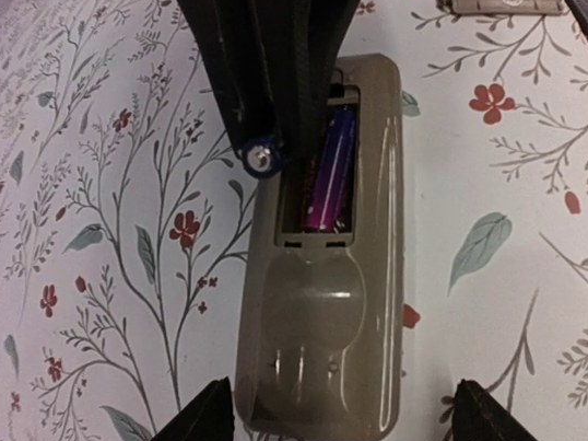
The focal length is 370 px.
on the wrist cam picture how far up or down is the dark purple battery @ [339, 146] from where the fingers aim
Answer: up: 0.056 metres
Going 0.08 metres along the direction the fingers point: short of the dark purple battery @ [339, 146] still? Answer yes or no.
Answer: no
